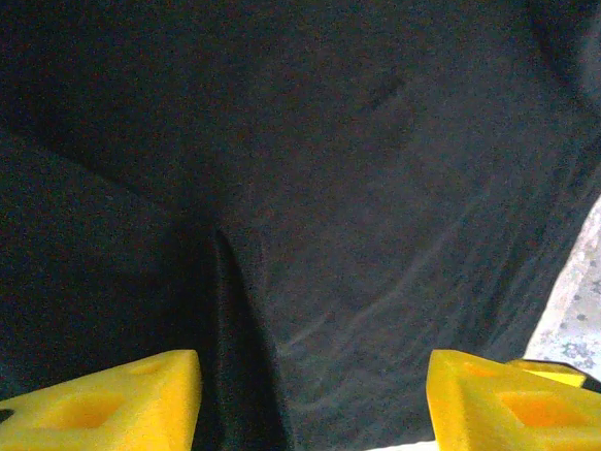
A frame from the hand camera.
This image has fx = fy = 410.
When you look at this picture and think about how far things are from the camera, which would you say is nearer, the point at 140,194 or the point at 21,163?
the point at 21,163
When you look at this picture and think about how far things are from the camera, which would you say is nearer, the point at 94,73 or the point at 254,255?
the point at 94,73
When you look at this picture and think about how far things are from the camera, which would you say is nearer, the point at 37,164 or the point at 124,300?
the point at 37,164
